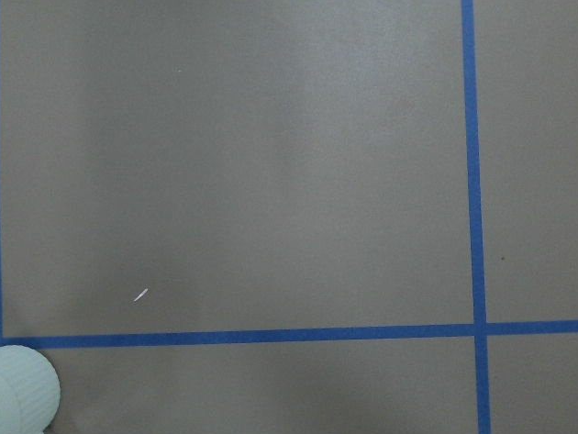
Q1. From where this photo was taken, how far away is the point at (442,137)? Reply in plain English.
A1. Along the camera's viewing axis, the point at (442,137) is 0.348 meters out.

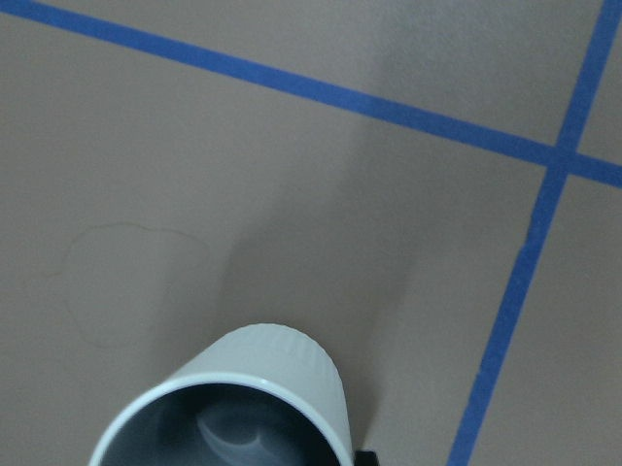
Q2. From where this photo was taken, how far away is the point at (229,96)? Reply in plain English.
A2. Along the camera's viewing axis, the point at (229,96) is 0.228 meters out.

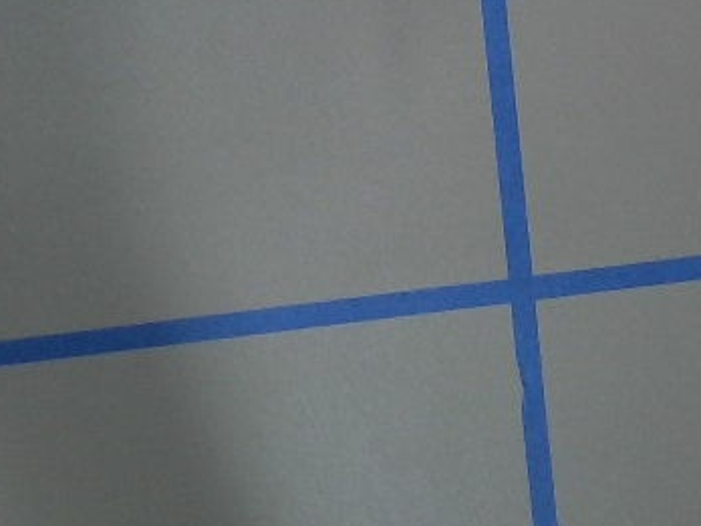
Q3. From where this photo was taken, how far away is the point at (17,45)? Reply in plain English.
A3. Along the camera's viewing axis, the point at (17,45) is 0.351 meters out.

